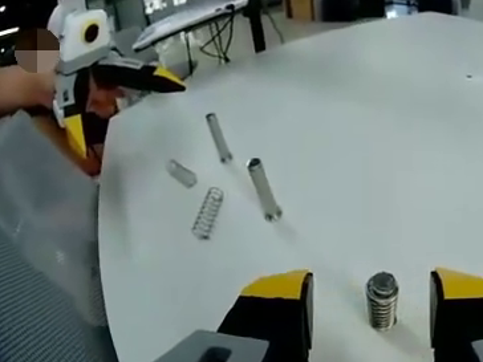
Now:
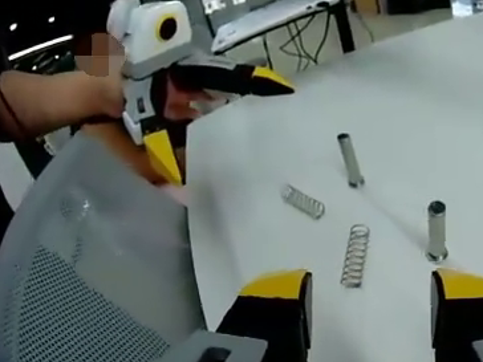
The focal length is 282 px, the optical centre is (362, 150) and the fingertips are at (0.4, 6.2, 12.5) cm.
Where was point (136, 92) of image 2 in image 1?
[63, 85]
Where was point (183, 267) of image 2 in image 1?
[90, 239]
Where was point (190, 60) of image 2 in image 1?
[107, 60]
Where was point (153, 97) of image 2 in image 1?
[76, 90]
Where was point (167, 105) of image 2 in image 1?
[89, 99]
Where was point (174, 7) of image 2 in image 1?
[98, 15]
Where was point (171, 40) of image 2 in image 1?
[93, 43]
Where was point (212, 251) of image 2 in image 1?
[113, 221]
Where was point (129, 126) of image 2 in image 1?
[56, 113]
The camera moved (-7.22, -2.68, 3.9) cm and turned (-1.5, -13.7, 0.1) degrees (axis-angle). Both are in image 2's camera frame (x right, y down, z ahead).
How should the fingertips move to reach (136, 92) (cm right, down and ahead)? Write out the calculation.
Same point in image 1: (63, 85)
Lens distortion: too large to triangulate
Estimated depth ≈ 18.6 cm
Right of the camera ≈ -20.1 cm
Down from the camera ≈ -5.2 cm
Offset = (right, down, depth) - fingertips = (-20.1, -5.2, 18.6) - (0.4, 6.2, 12.5) = (-20.5, -11.4, 6.1) cm
Is that point where the fingertips would close? no
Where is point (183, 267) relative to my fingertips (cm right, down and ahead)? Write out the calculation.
Same point in image 1: (90, 239)
Lens distortion: too large to triangulate
Estimated depth ≈ 22.8 cm
Right of the camera ≈ -18.4 cm
Down from the camera ≈ 12.0 cm
Offset = (right, down, depth) - fingertips = (-18.4, 12.0, 22.8) - (0.4, 6.2, 12.5) = (-18.8, 5.8, 10.3) cm
Is that point where the fingertips would close? no
